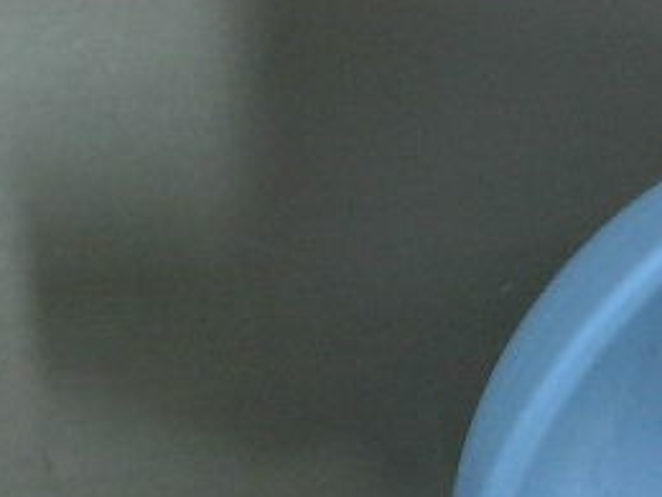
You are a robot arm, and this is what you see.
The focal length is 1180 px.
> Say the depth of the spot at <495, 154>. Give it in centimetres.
18.2 cm.
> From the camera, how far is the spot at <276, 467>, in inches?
7.6 in.
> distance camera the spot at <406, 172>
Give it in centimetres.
18.1 cm.
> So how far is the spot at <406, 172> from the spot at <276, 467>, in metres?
0.054 m.
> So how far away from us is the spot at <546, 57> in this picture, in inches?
7.0 in.
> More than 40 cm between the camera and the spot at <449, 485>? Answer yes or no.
No.
